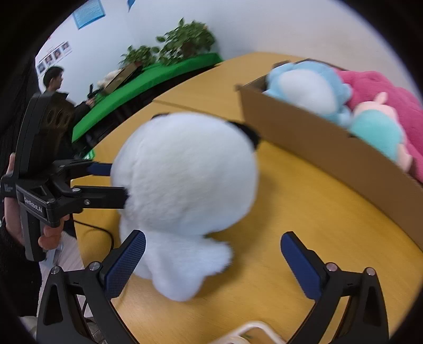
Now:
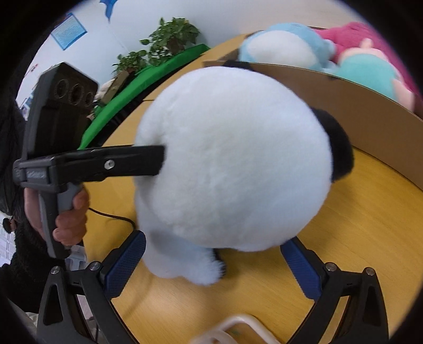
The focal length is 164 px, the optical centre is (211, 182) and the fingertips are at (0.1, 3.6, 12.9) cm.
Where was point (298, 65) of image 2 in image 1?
[320, 111]
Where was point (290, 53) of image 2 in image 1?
[317, 96]
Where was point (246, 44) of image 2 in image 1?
[276, 75]
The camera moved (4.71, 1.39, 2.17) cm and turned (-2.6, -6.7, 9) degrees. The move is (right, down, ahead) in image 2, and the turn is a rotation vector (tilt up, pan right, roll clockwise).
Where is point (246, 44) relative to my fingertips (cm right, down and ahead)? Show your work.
In image 1: (276, 75)
Lens distortion: noticeable, but triangulation still works here
Without the rotation = (276, 75) rotated by (2.6, 6.7, -9) degrees = (282, 47)
Parallax in x = 282 − 246 = 36 px
Pixels from centre = 282 − 211 = 71 px
Depth = (focal length × move right − pixels from centre × move ahead) ÷ parallax = (164 × 4.71 − 71 × 2.17) ÷ 36 = (772.44 − 154.07) ÷ 36 = 618.37 ÷ 36 = 17.2 cm
Right of the camera ≈ 5.1 cm
Down from the camera ≈ -20.4 cm
From the fingertips = (right, down, depth) − fingertips = (5.1, -20.4, 17.2) − (0.1, 3.6, 12.9) = (5.0, -24.0, 4.3) cm
Between the fingers? no
